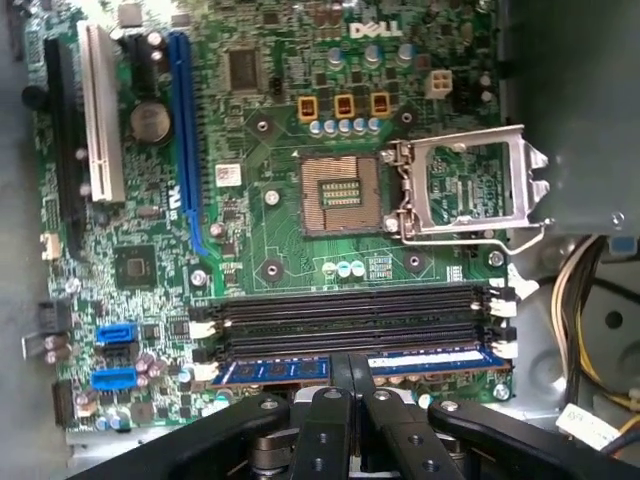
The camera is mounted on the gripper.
Along the camera's viewing axis, the point at (x=23, y=448) is 19.1 centimetres out.
The point at (x=116, y=36) appears at a camera distance of 19.4 centimetres.
The z-distance from the camera to the point at (x=422, y=411) is 11.0 centimetres.
The direct distance between the point at (x=567, y=362) and the point at (x=23, y=448) works out to 28.5 centimetres.
Looking at the point at (x=609, y=120) and the point at (x=115, y=80), what sits nearer the lens is the point at (x=609, y=120).
The distance from the camera to the point at (x=471, y=292) comes out to 20.5 centimetres.
